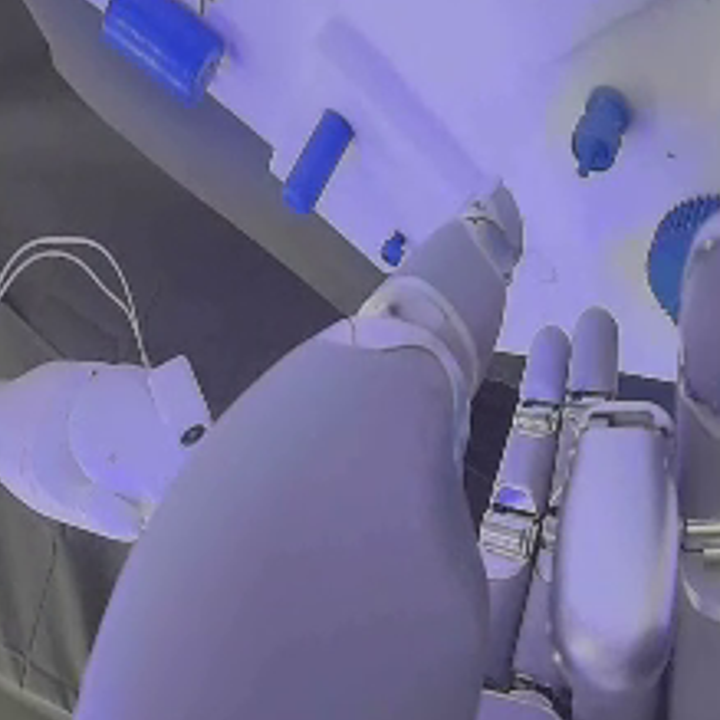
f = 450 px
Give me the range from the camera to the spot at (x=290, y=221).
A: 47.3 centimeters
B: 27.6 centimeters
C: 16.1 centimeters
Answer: A
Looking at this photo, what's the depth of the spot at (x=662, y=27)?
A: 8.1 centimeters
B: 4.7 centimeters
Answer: A
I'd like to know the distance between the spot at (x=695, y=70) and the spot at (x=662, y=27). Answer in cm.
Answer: 1.2 centimeters
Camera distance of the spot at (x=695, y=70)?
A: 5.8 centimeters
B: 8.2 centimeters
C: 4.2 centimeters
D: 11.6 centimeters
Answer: B
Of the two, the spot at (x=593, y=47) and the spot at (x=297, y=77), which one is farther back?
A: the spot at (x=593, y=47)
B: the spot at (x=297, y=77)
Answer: B
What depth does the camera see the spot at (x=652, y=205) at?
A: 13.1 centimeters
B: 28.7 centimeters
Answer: A
